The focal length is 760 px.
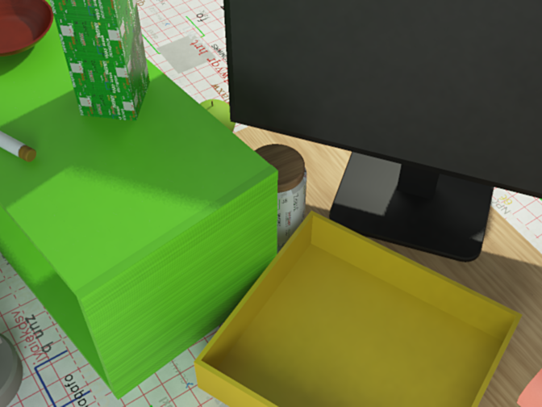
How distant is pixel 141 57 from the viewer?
0.882 m

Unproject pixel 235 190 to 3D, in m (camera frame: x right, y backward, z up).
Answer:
(-0.038, -0.822, 0.014)

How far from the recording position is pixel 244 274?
940 mm

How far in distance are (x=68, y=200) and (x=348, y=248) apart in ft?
1.251

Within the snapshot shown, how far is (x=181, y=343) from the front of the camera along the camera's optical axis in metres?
0.937

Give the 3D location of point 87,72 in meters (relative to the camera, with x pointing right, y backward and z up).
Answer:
(-0.202, -0.839, 0.144)

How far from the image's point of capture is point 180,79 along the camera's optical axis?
127.3 centimetres

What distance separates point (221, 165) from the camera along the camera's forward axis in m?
0.846

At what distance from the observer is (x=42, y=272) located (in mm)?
1016

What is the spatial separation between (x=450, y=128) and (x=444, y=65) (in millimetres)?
101

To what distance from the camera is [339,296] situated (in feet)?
3.281

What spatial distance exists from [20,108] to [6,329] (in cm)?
28.4

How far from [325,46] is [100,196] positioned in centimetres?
33.5

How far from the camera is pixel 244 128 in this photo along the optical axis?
120.1 centimetres

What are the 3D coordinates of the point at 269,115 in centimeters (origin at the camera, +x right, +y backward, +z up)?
(-0.2, -106.4, 12.3)

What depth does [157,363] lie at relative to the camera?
0.926 meters
